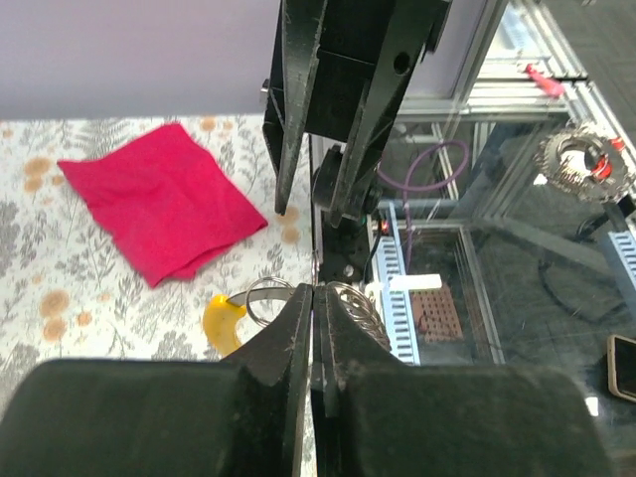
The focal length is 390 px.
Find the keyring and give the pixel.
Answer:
(266,290)

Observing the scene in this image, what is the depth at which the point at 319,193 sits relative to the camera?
492mm

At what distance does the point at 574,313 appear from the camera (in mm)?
540

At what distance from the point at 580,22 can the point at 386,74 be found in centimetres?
306.2

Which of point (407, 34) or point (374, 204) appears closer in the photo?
point (407, 34)

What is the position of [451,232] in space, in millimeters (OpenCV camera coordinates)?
(207, -18, 608)

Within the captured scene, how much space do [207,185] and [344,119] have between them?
0.442m

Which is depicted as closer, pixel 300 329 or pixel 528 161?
pixel 300 329

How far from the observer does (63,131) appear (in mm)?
713

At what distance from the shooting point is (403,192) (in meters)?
0.649

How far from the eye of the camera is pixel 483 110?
2.480ft

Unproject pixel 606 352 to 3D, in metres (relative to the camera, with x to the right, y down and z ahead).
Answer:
(0.383, 0.145, 0.510)

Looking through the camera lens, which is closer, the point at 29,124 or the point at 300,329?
the point at 300,329

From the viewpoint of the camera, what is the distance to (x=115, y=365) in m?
0.033

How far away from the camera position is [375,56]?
7.91 inches

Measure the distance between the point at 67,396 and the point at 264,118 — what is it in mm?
214

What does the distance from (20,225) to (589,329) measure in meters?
0.864

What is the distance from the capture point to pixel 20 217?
61.1cm
